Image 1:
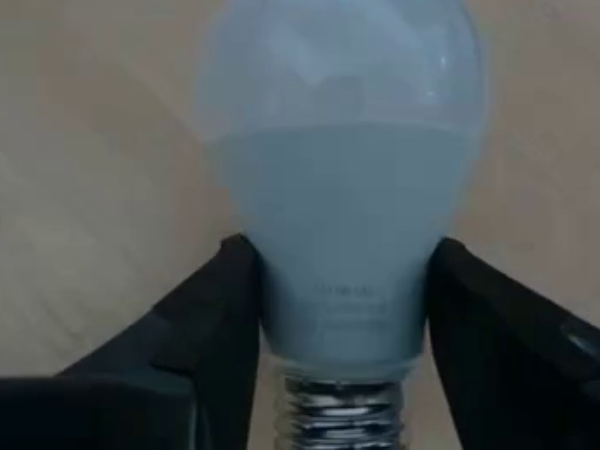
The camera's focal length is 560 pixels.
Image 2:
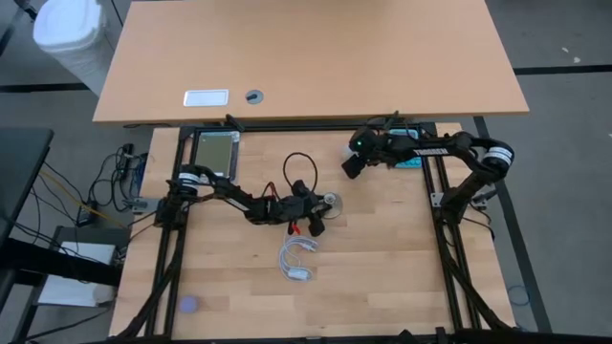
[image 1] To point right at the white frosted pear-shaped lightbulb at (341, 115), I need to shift 0.2 cm left and 3.1 cm up.
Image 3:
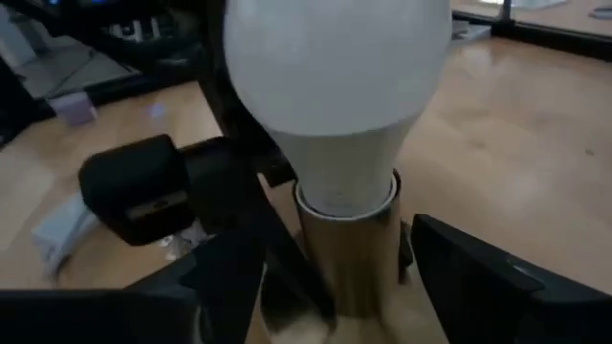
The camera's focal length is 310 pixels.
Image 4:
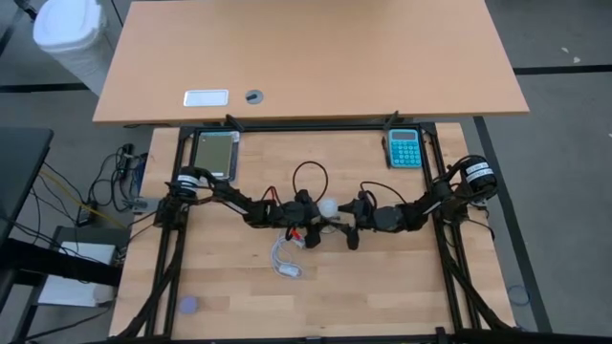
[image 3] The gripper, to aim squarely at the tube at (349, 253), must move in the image down.
